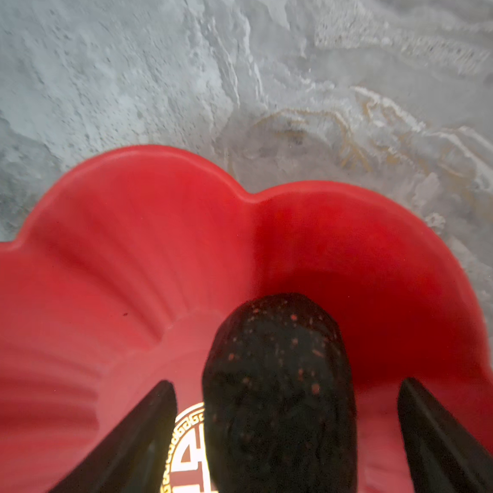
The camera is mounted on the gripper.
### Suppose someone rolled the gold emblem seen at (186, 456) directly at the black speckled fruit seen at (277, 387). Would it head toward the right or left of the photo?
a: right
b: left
a

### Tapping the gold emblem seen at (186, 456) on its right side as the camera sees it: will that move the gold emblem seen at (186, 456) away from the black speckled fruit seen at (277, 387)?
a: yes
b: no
a

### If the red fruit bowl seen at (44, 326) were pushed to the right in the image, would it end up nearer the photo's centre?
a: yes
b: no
a

